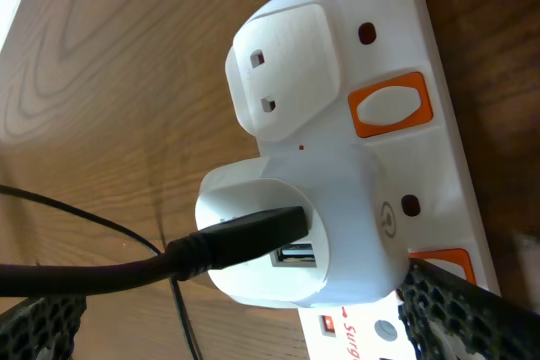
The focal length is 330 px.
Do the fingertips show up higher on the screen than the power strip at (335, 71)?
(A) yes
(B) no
(B)
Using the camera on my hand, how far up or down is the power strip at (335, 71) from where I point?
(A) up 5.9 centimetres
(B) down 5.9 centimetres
(A)
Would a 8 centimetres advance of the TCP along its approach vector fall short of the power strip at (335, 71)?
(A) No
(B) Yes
(A)
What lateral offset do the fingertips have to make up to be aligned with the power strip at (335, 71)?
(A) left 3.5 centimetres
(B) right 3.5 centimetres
(B)
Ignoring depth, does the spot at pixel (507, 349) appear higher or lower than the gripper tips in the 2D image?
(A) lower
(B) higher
(A)
